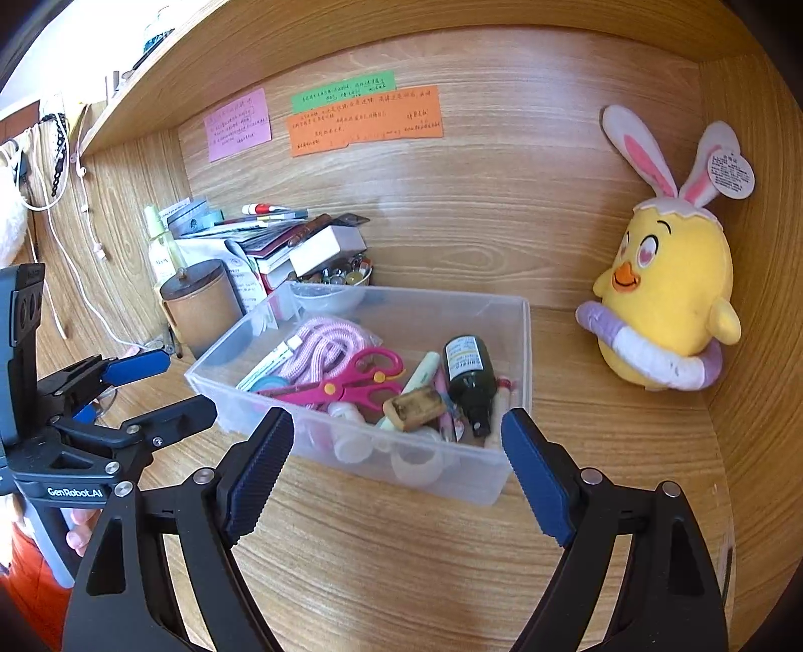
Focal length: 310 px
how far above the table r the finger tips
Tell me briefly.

The drop is 10.5 cm.

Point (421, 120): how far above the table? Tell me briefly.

It's 23.2 cm up.

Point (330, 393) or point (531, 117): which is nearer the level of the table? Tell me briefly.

Point (330, 393) is lower.

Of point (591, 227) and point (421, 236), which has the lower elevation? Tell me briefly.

It's point (421, 236).

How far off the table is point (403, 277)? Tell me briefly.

Its height is 2.9 cm.

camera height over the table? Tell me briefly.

It's 20.9 cm up.

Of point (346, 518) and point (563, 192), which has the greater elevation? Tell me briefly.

Point (563, 192) is higher.

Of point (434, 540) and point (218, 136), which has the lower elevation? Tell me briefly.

Point (434, 540) is lower.

